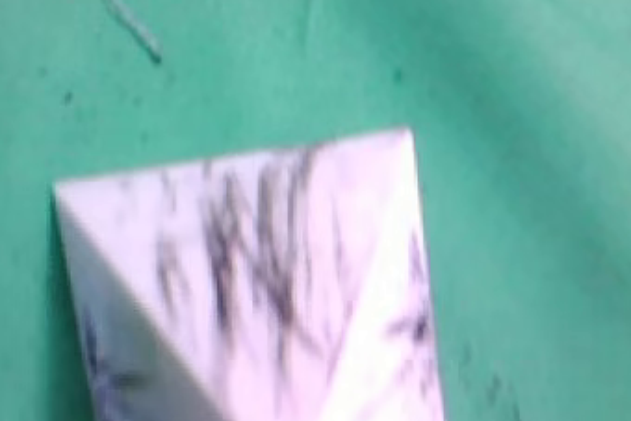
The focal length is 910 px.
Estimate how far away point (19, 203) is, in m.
0.158
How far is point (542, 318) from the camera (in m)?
0.165
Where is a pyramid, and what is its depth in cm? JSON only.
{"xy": [249, 288], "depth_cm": 13.9}
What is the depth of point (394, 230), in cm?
14.2
